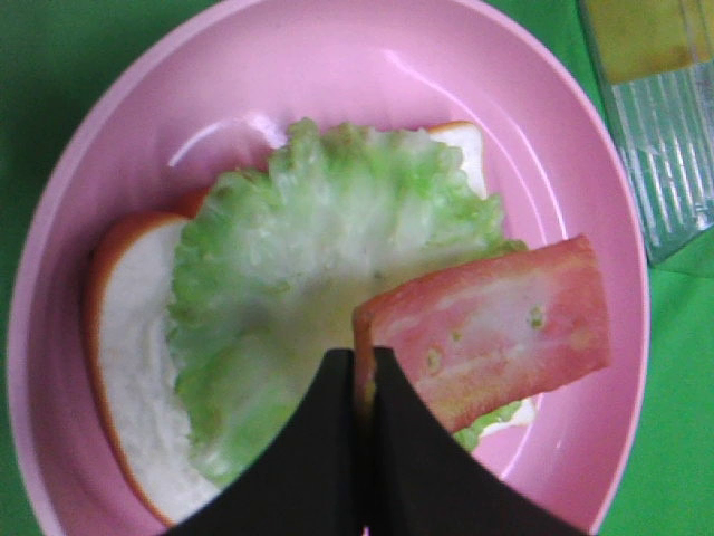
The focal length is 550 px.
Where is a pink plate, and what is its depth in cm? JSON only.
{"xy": [196, 111], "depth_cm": 14.7}
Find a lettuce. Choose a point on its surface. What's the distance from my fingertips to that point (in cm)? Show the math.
Where the fingertips would meet: pixel (354, 388), depth ≈ 12.1 cm
Lettuce: pixel (355, 211), depth ≈ 15.5 cm
Forward = object depth - fingertip depth = 15.5 - 12.1 = 3.4 cm
Right of the fingertips ≈ 0.0 cm
Down from the fingertips ≈ -4.1 cm
Total distance = √(forward² + right² + down²) = √(3.4² + 0.0² + (-4.1)²) = 5.3 cm
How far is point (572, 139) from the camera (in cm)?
20.2
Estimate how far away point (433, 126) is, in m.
0.18
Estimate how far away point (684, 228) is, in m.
0.25
